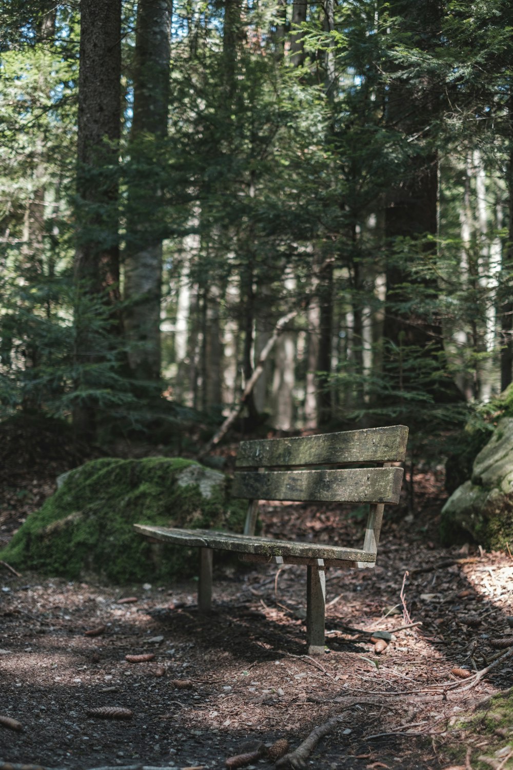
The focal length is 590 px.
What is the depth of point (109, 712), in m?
2.998
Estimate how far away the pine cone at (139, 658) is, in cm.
395.9
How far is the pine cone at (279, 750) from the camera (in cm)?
259.4
